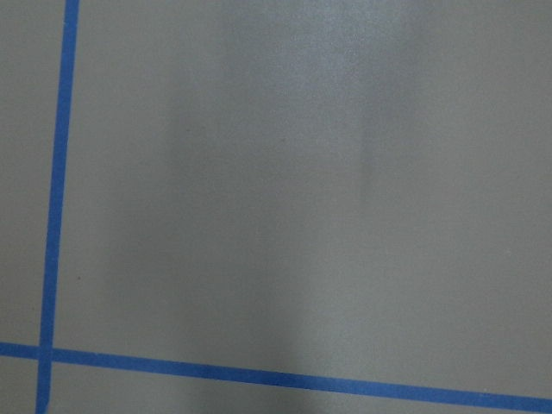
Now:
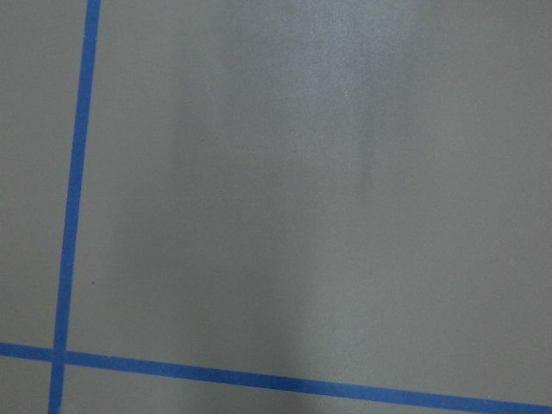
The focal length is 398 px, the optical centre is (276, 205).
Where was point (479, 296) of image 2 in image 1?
[475, 287]
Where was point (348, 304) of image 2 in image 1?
[340, 297]
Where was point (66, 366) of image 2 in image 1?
[53, 363]
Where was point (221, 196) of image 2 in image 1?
[208, 187]
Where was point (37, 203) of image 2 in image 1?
[19, 197]
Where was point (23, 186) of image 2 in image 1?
[5, 180]
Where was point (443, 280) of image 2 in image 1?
[438, 271]
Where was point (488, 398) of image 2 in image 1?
[485, 391]
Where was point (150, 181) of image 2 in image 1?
[135, 173]
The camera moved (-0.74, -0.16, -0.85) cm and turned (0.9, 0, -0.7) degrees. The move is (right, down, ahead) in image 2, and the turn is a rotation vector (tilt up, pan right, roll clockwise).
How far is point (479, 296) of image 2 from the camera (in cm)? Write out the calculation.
Match in image 1: (475, 287)
Lens distortion: small
With the camera's turn undone = (475, 287) rotated by (-0.9, 0, 0.7) degrees = (475, 296)
Shift in x = 475 − 479 = -4 px, too small to triangulate
Estimated depth ≈ 27.6 cm
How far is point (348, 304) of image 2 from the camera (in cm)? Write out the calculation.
Match in image 1: (340, 297)
Lens distortion: small
With the camera's turn undone = (340, 297) rotated by (-0.9, 0, 0.7) degrees = (339, 304)
Shift in x = 339 − 348 = -9 px, too small to triangulate
Estimated depth ≈ 28.1 cm
